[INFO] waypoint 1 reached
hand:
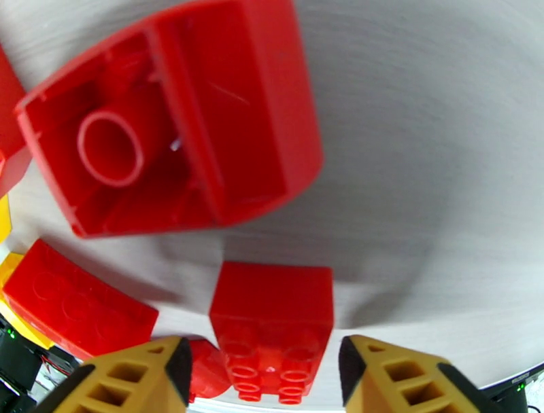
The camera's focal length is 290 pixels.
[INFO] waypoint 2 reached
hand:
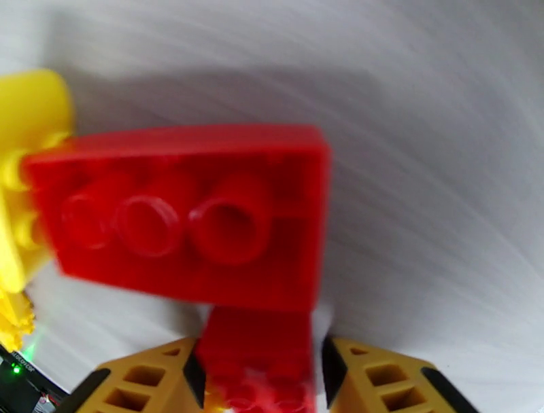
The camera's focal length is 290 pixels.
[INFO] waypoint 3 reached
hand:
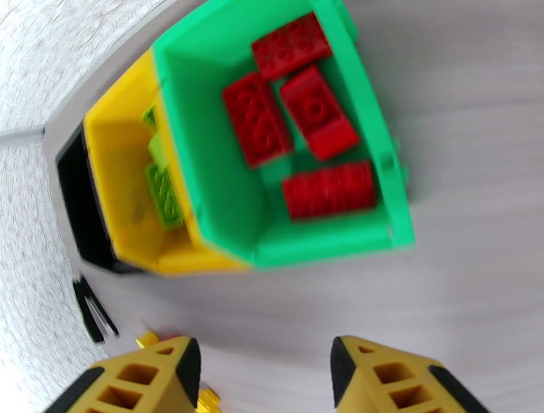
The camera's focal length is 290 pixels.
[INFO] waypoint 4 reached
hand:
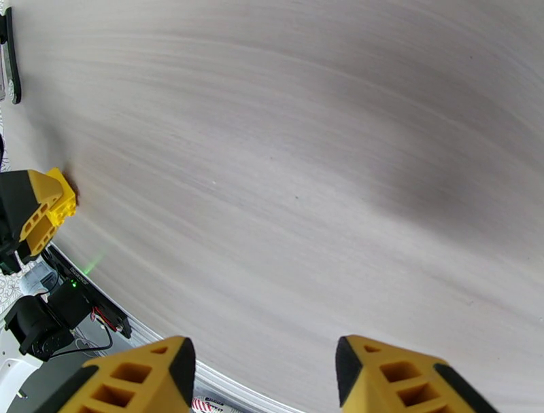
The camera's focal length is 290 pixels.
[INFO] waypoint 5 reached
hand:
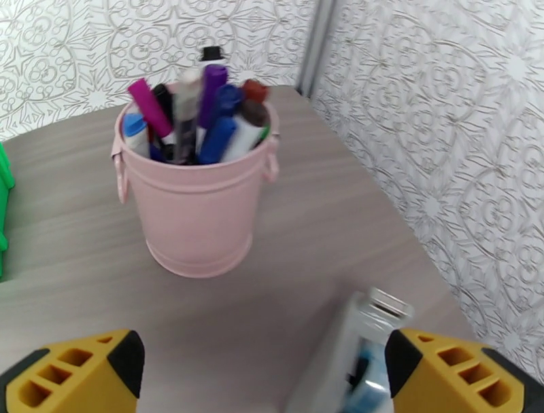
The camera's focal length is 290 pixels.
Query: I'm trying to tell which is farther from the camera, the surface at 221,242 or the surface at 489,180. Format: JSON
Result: {"estimate": "surface at 489,180"}
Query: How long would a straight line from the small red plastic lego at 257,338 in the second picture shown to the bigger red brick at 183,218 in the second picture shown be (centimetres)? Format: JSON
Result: {"estimate_cm": 4.2}
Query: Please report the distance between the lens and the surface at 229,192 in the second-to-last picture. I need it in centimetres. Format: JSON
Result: {"estimate_cm": 14.3}
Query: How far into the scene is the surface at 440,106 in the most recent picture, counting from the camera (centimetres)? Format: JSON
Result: {"estimate_cm": 27.1}
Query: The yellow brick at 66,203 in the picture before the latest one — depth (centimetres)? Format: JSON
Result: {"estimate_cm": 21.5}
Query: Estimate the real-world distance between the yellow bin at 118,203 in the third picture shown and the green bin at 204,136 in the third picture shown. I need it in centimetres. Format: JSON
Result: {"estimate_cm": 12.4}
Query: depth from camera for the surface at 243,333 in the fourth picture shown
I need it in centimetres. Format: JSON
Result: {"estimate_cm": 20.7}
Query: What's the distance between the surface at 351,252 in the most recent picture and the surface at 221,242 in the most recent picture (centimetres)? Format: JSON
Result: {"estimate_cm": 12.6}
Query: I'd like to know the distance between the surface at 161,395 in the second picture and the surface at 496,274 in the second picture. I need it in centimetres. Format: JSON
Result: {"estimate_cm": 10.9}
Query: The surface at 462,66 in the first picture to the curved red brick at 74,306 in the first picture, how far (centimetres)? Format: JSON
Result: {"estimate_cm": 13.6}
